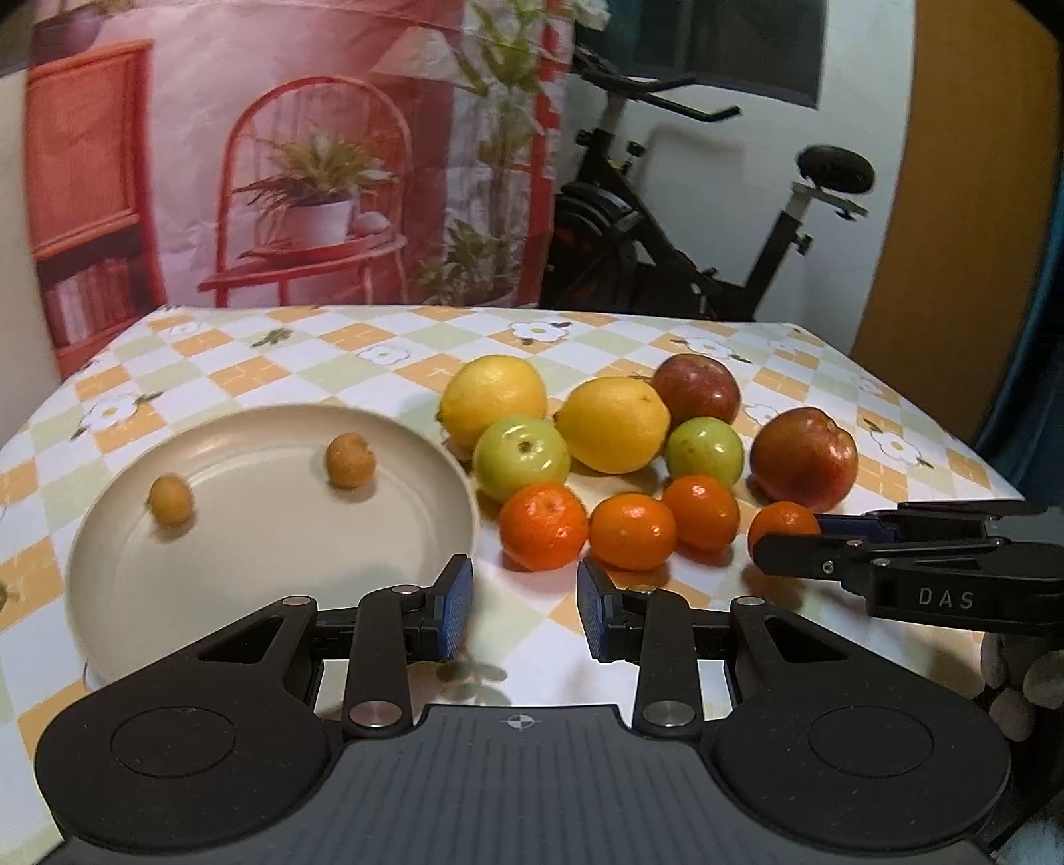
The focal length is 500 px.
Prompt: Suppose the picture is reflected across a vertical line. Would the small brown fruit seen at [349, 458] then sit to the left or right of the small orange mandarin seen at [540, 521]?
Response: Right

Prompt: If things can only be pushed leftward in the camera's view, which of the small orange mandarin seen at [540, 521] or the small brown fruit seen at [349, 458] should be pushed to widen the gap between them?
Response: The small brown fruit

